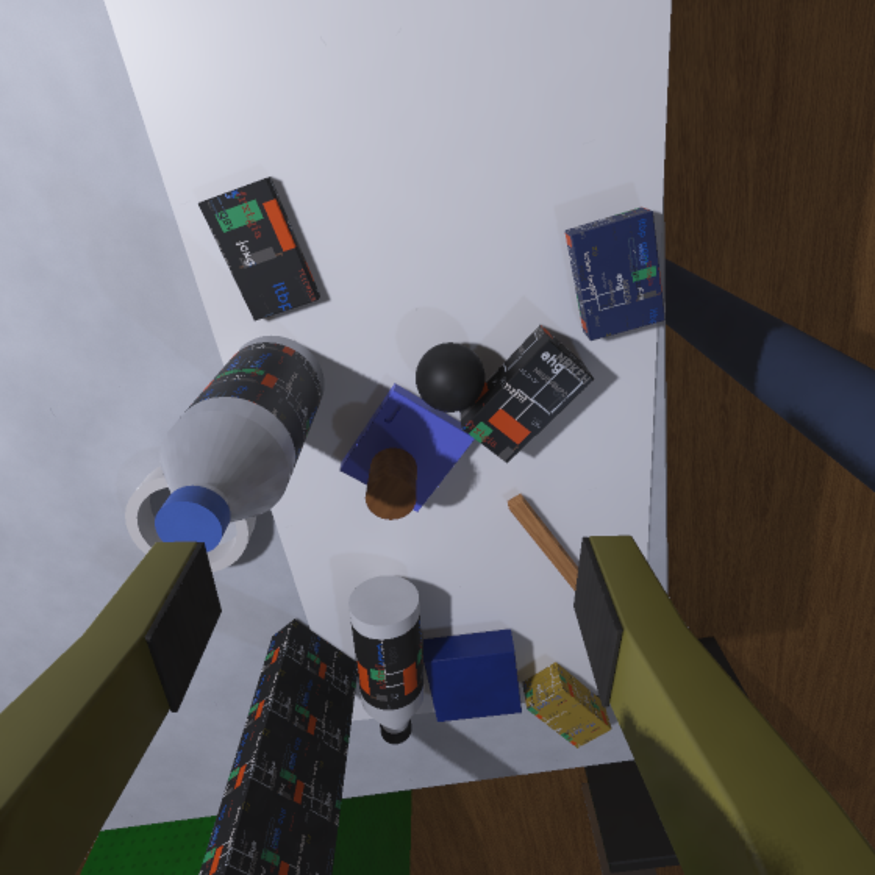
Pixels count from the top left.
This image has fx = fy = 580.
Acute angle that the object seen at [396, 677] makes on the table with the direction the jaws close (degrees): 89
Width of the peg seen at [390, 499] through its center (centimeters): 3.5
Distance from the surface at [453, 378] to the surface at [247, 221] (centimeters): 16.1
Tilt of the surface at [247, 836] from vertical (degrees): 0
